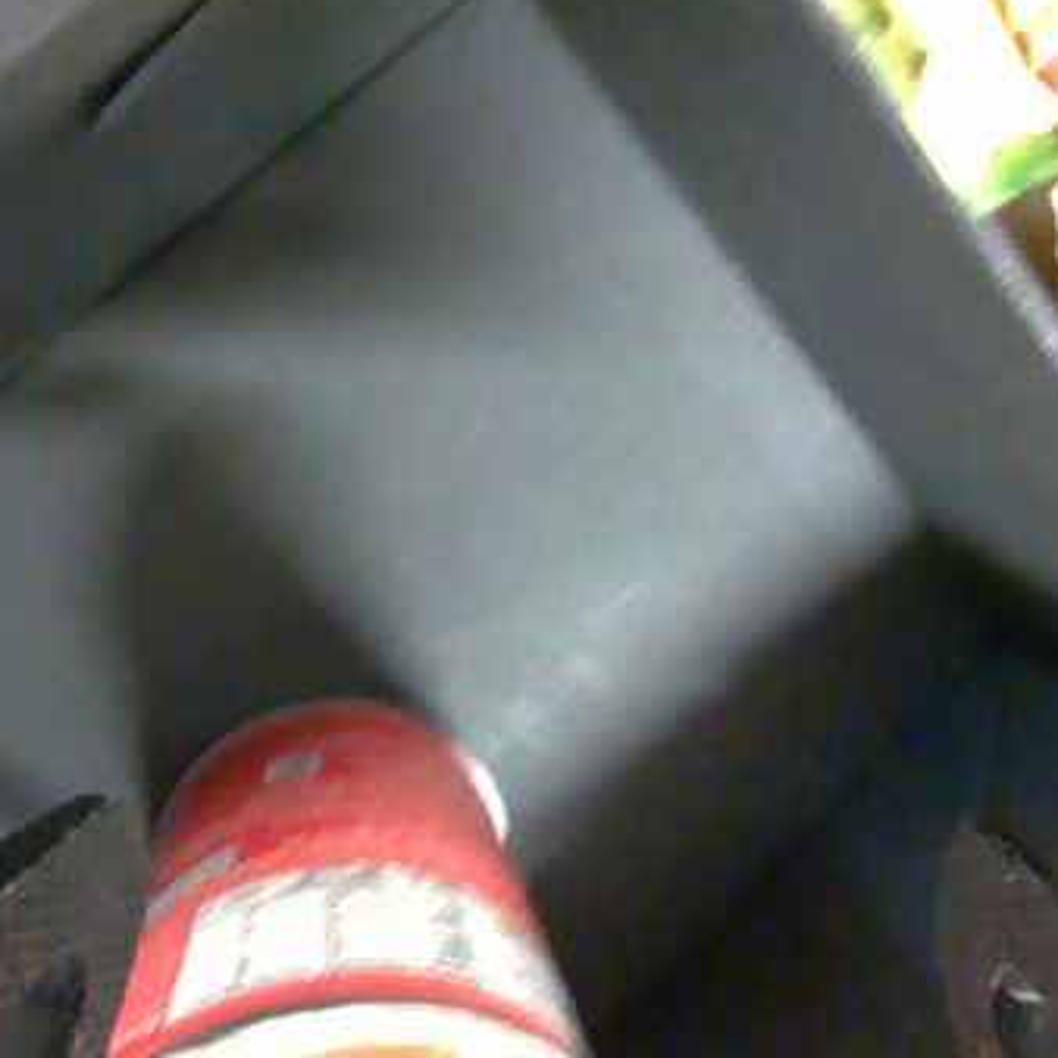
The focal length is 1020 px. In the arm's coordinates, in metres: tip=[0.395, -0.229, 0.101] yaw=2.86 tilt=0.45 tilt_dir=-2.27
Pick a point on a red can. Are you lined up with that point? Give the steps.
Red can: at (342, 928)
Going straight down, the gripper lands at: (423, 638)
Gap right in the picture ≈ -0.017 m
Gap up in the picture ≈ -0.017 m
Picture right, in the arm's axes = (cos(yaw), sin(yaw)) = (cos(2.86), sin(2.86)) = (-0.961, 0.278)
Picture up, in the arm's axes = (-sin(yaw), cos(yaw)) = (-0.278, -0.961)
Move = gap right * picture right + gap up * picture up = -0.017 * (-0.961, 0.278) + (-0.017) * (-0.278, -0.961) = (0.021, 0.012) m
Target = tip + move = (0.395, -0.229) + (0.021, 0.012) = (0.416, -0.217) m
Distance to move = sqrt(0.021^2 + 0.012^2) = 0.024 m
Lined up (within 0.02 m)? 0.024 >= 0.02, so no
